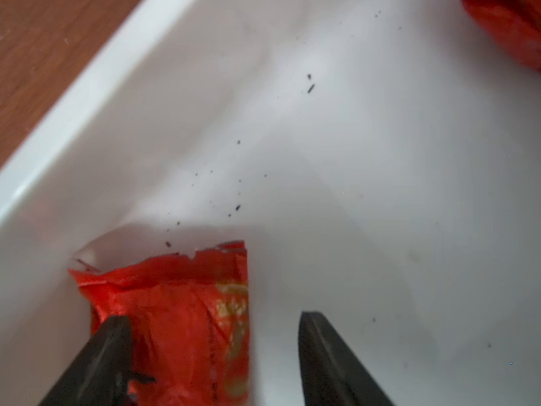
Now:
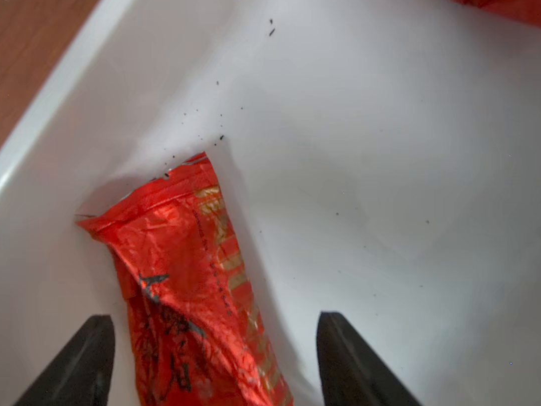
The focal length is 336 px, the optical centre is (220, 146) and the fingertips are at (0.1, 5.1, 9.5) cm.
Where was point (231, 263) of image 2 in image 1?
[237, 389]
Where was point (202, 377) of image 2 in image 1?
out of view
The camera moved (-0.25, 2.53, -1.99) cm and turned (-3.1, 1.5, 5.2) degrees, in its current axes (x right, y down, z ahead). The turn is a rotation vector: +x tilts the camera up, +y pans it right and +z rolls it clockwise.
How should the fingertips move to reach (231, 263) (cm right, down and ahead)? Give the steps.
In image 1: (237, 389)
Lens distortion: small
With the camera's turn undone = (237, 389) rotated by (3.1, -1.5, -5.2) degrees = (248, 360)
Shift in y = 360 - 263 = 97 px
Pixels from centre = 360 - 146 = 214 px
Depth = (focal length × move down - pixels from centre × move ahead) / shift = (336 × 2.53 - 214 × (-1.99)) / 97 = (850.08 - (-425.86)) / 97 = 1275.94 / 97 = 13.2 cm
Right of the camera ≈ 0.4 cm
Down from the camera ≈ 4.3 cm
From the fingertips = (right, down, depth) - fingertips = (0.4, 4.3, 13.2) - (0.1, 5.1, 9.5) = (0.3, -0.8, 3.7) cm
Is that point where the fingertips would close? no
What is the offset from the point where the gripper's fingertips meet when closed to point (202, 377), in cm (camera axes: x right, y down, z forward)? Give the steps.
In image 1: out of view, so can't triangulate
Depth by eye ≈ 11.7 cm
Right of the camera ≈ -0.6 cm
Down from the camera ≈ 7.5 cm
From the fingertips = (right, down, depth) - fingertips = (-0.6, 7.5, 11.7) - (0.1, 5.1, 9.5) = (-0.7, 2.4, 2.2) cm
Is that point where the fingertips would close? no
